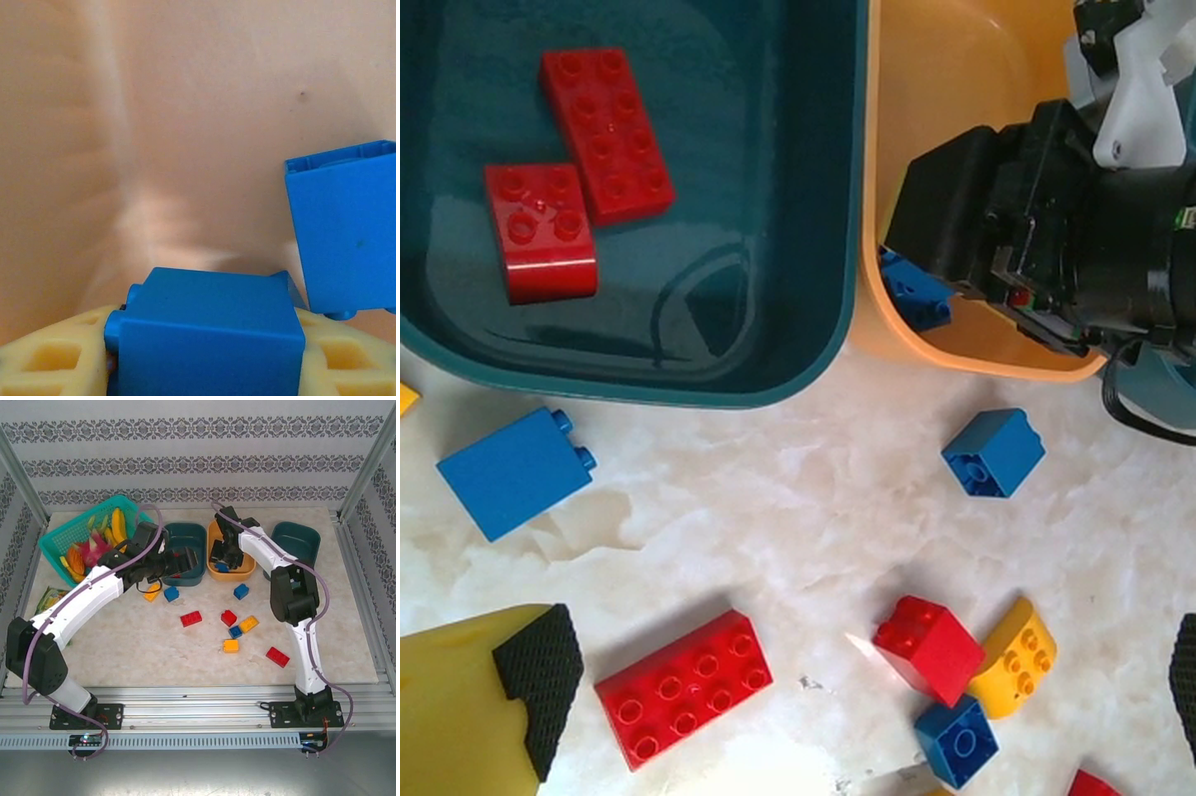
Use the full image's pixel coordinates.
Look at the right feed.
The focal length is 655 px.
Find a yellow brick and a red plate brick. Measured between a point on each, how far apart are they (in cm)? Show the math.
Yellow brick: pixel (1019, 657), depth ≈ 34.8 cm
Red plate brick: pixel (682, 685), depth ≈ 25.9 cm
Offset in the image plane ≈ 15.7 cm
Depth offset = 34.8 - 25.9 = 8.9 cm
Distance = √(offset in the image plane² + depth offset²) = √(15.7² + 8.9²) = 18.0 cm
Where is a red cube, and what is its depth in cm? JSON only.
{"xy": [927, 647], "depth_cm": 30.7}
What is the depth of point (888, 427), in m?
0.343
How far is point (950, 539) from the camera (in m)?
0.358
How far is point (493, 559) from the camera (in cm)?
24.5
